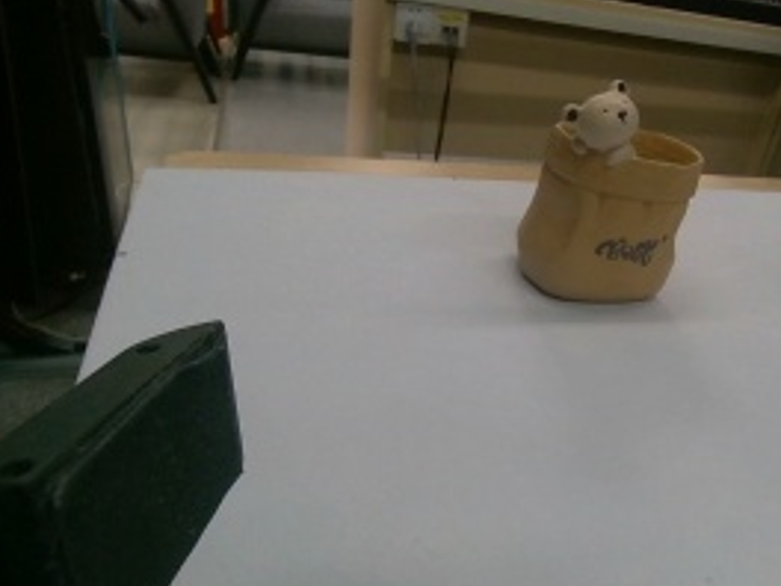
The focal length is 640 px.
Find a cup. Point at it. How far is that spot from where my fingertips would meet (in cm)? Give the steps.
Where the fingertips would meet: at (545, 348), depth ≈ 11.2 cm
Cup: at (607, 217), depth ≈ 31.0 cm
Ahead = object depth − fingertip depth = 31.0 − 11.2 = 19.8 cm
Right of the fingertips ≈ 4.8 cm
Down from the fingertips ≈ -6.0 cm
Straight-line distance = √(ahead² + right² + down²) = √(19.8² + 4.8² + (-6.0)²) = 21.2 cm
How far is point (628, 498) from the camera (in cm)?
22.4
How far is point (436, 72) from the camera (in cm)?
160.0
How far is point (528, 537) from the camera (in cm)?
20.3
